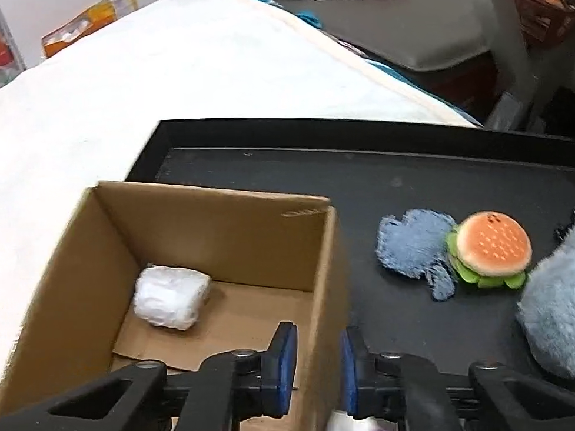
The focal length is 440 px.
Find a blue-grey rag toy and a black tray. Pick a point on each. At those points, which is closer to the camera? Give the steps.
Blue-grey rag toy: pixel (412, 246), depth: about 29.5 cm
Black tray: pixel (485, 170), depth: about 35.2 cm
Compare the depths: 29.5 < 35.2
Closer to the camera: blue-grey rag toy
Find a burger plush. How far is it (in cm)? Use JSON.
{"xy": [488, 249], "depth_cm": 27.2}
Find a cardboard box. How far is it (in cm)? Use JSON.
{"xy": [73, 287], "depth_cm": 22.8}
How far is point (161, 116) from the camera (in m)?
0.444
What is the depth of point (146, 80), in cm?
49.5
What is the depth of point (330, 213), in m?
0.217
